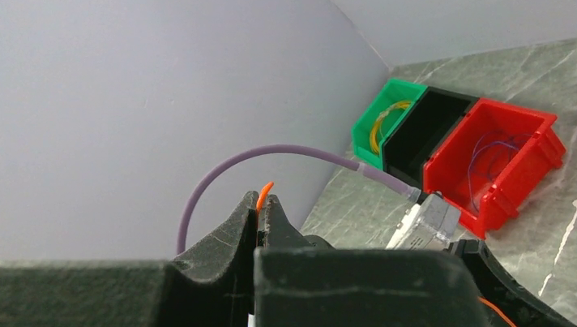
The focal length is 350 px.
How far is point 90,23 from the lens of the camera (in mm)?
619

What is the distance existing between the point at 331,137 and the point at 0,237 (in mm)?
710

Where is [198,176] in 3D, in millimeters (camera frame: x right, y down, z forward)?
(-194, 28, 748)

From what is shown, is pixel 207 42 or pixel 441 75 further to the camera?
pixel 441 75

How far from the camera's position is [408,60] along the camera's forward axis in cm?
88.9

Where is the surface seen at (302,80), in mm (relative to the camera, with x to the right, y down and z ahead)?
(33, -198, 842)

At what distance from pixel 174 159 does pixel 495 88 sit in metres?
0.630

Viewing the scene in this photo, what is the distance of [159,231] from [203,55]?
37.7cm

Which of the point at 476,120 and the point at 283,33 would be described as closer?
the point at 476,120

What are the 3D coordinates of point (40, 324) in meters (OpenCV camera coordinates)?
(-0.021, 0.014, 0.029)

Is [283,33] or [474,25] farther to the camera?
[283,33]

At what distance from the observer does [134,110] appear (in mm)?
672

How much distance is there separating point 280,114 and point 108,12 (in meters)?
0.404

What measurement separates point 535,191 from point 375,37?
21.37 inches

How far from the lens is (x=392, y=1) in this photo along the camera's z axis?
2.458 ft

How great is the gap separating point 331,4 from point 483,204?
610mm

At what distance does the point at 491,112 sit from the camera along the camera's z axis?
1.791ft

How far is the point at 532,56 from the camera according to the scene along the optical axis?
2.049 feet

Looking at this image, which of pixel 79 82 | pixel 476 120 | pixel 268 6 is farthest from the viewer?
pixel 268 6

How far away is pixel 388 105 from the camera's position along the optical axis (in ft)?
2.537

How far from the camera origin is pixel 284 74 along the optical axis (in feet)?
2.684

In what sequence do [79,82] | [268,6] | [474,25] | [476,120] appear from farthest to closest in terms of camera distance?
[268,6] → [474,25] → [79,82] → [476,120]

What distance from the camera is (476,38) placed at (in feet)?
2.311
